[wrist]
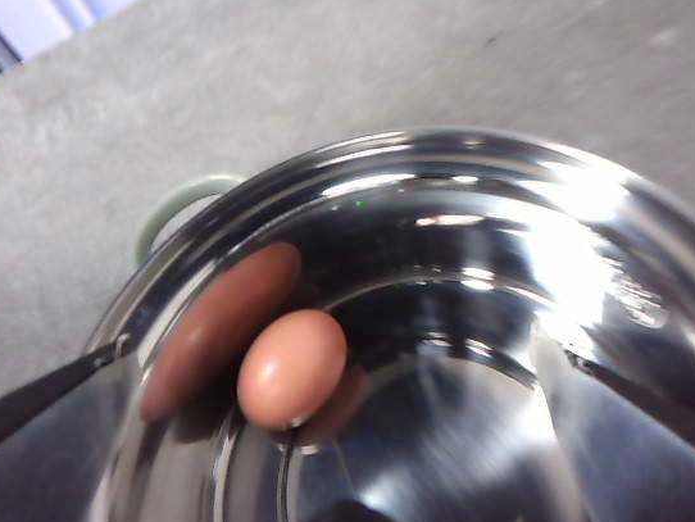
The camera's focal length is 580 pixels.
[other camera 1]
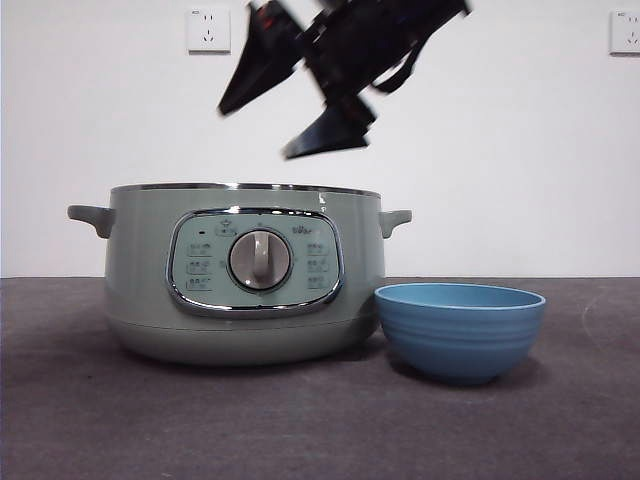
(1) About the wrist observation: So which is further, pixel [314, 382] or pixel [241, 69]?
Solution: pixel [241, 69]
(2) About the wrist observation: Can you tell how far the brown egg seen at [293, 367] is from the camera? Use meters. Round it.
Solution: 0.24
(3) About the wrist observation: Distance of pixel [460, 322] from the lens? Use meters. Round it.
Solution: 0.27
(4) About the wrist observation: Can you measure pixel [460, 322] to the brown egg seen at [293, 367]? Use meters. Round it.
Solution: 0.08
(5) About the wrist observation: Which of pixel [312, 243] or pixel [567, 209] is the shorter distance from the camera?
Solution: pixel [567, 209]
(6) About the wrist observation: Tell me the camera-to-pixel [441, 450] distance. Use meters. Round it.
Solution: 0.26
